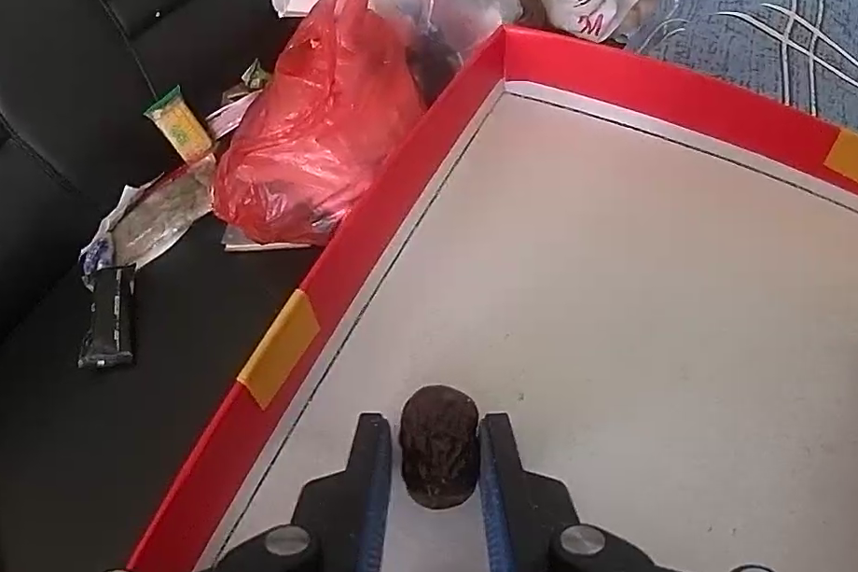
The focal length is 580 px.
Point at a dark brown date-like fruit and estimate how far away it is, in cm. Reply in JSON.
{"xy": [436, 432], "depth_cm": 11.5}
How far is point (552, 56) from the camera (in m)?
0.184
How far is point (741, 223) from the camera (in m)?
0.160
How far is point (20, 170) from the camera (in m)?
0.601
